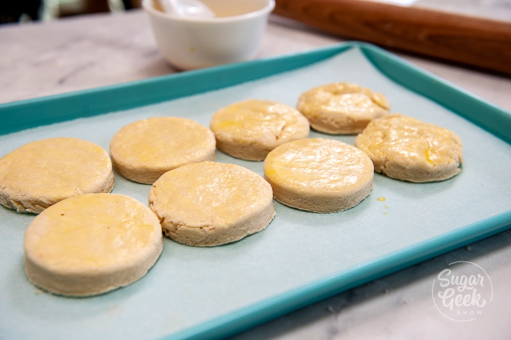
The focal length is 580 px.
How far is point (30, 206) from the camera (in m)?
0.317
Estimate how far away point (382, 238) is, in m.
0.309
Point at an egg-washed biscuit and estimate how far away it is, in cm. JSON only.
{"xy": [91, 244], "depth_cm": 28.1}
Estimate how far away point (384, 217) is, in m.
0.326
